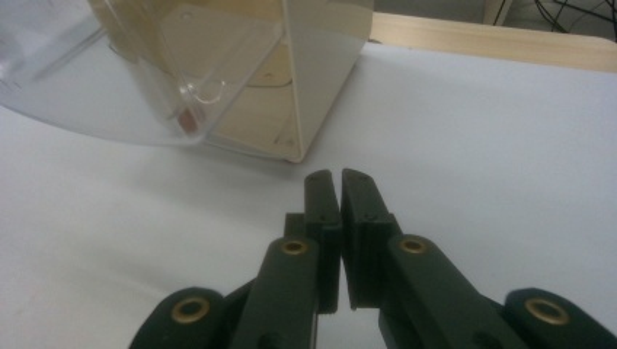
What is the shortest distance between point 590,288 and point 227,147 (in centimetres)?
24.2

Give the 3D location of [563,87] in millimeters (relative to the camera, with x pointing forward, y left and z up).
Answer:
(258, -210, 71)

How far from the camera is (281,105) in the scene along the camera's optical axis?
0.242 metres

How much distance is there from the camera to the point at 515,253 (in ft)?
0.601

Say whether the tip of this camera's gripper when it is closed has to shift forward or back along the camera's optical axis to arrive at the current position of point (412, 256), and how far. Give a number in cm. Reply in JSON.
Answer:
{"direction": "back", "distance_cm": 4.6}

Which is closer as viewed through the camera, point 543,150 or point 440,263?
point 440,263

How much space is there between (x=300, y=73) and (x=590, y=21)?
6.136ft

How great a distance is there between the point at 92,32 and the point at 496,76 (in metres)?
0.301

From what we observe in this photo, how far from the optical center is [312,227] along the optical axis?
7.7 cm

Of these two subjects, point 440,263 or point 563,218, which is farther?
point 563,218

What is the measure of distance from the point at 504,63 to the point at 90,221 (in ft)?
1.177

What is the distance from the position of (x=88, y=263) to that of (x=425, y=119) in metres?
0.259

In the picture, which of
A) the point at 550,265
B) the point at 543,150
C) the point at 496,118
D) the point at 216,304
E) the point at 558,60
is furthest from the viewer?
the point at 558,60

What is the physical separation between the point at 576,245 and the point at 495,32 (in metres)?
0.260

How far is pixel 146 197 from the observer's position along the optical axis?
0.750 feet

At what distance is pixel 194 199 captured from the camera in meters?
0.224

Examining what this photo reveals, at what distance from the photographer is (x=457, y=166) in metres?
0.221

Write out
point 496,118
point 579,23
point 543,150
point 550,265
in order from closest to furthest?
1. point 550,265
2. point 543,150
3. point 496,118
4. point 579,23

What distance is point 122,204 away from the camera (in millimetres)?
226

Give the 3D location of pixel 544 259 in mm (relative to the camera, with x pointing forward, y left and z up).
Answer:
(180, -136, -49)

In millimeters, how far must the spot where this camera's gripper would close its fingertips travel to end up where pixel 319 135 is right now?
140

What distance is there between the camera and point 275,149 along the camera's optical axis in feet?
0.697

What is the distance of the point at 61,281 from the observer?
197 mm

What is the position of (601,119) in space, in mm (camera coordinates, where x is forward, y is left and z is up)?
(236, -220, 41)

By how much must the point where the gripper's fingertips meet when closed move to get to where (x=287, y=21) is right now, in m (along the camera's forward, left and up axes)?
(0.021, 0.018, 0.072)

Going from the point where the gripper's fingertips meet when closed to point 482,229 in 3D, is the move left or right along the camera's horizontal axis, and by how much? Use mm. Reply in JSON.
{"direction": "right", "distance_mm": 98}

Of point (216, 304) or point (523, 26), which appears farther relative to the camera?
point (523, 26)
